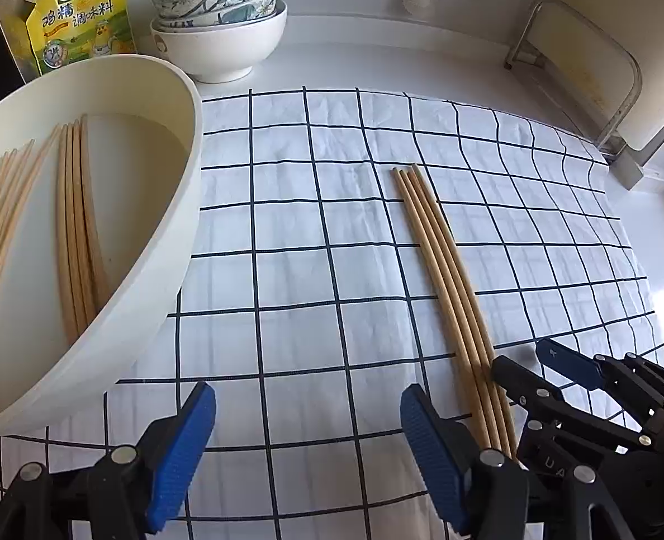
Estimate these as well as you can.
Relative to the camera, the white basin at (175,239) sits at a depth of 5 inches.
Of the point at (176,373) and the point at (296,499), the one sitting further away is the point at (176,373).
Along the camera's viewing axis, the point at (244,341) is 7 inches out.
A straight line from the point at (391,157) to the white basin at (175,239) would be 8 inches long.
